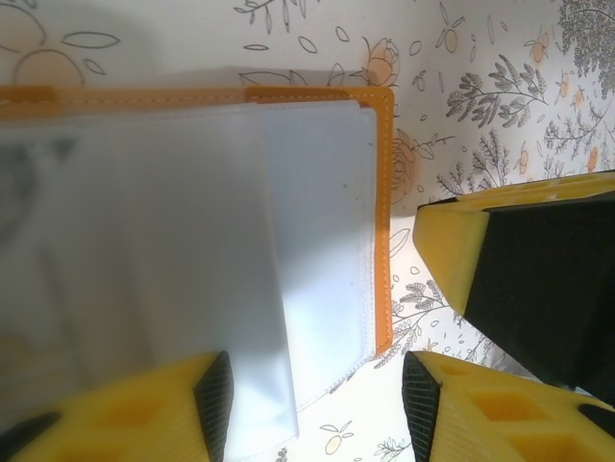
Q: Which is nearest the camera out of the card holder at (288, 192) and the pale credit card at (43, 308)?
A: the pale credit card
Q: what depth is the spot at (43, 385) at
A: 3.3 inches
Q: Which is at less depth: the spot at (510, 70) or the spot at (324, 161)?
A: the spot at (324, 161)
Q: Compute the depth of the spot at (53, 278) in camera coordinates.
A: 3.1 inches
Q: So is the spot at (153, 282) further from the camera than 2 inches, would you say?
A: yes
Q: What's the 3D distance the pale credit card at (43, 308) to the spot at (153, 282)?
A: 0.9 inches
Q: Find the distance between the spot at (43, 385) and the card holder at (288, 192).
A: 2.9 inches
